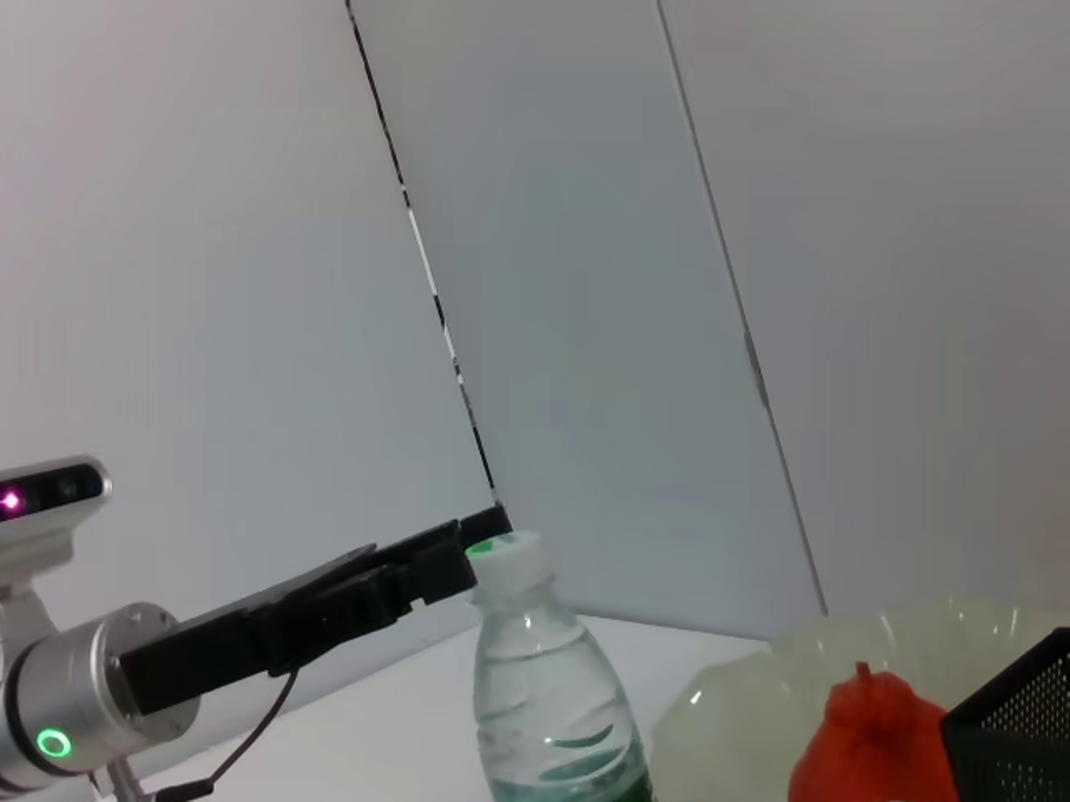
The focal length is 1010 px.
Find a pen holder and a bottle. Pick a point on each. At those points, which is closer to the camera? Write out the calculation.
Pen holder: at (1020, 720), depth ~ 31.3 cm
Bottle: at (544, 685), depth ~ 38.5 cm
Comparison: 31.3 < 38.5
Closer to the camera: pen holder
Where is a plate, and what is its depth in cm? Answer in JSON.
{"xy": [753, 704], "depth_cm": 51.3}
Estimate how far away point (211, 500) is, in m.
0.871
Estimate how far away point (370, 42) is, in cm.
96.7
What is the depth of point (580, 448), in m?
0.853
